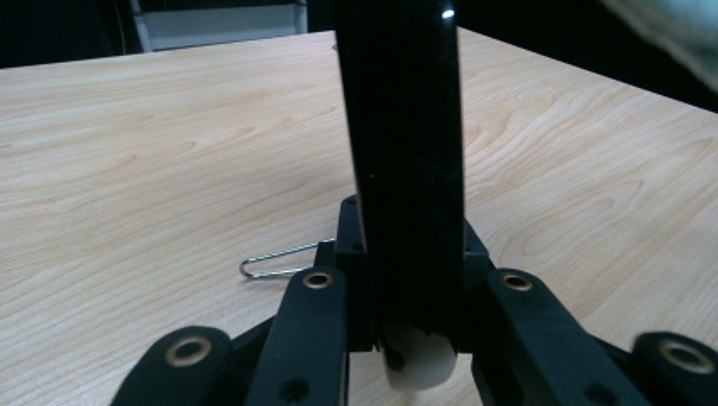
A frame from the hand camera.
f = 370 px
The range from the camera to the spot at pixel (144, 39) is 143 cm.
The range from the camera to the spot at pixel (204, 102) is 35 cm.
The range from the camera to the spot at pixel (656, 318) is 19 cm.
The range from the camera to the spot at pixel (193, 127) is 31 cm.
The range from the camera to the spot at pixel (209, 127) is 31 cm.
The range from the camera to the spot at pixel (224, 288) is 19 cm.
